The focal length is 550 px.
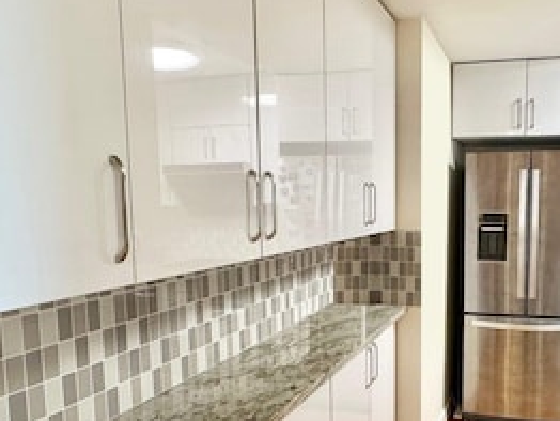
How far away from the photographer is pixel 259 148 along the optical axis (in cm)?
154

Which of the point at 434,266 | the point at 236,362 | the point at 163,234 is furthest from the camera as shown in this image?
the point at 434,266

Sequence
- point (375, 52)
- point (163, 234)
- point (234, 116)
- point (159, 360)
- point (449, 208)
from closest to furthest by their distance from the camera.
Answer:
point (163, 234)
point (234, 116)
point (159, 360)
point (375, 52)
point (449, 208)

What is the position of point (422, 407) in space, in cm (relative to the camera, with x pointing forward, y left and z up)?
(275, -76, -105)

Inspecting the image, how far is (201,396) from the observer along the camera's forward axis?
5.37 feet

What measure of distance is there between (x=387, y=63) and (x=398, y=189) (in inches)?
23.8

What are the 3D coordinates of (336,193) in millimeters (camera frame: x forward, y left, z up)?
(2022, -227, 56)

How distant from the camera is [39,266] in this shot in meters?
0.93

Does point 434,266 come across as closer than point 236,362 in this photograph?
No

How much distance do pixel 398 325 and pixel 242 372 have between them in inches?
46.1

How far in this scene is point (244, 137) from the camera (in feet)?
4.82

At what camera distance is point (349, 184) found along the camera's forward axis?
2.14 metres

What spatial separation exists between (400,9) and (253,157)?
4.86 ft

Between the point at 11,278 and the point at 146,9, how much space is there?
1.83 ft

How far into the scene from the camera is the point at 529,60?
3.25 metres

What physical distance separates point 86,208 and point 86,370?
1.97ft

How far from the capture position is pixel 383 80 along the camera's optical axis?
254 centimetres

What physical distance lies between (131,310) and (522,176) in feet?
8.20

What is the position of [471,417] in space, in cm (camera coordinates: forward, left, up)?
(340, -129, -139)

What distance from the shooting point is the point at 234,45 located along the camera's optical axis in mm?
1426

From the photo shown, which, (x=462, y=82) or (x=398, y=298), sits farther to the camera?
(x=462, y=82)

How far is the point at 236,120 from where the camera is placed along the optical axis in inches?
56.3
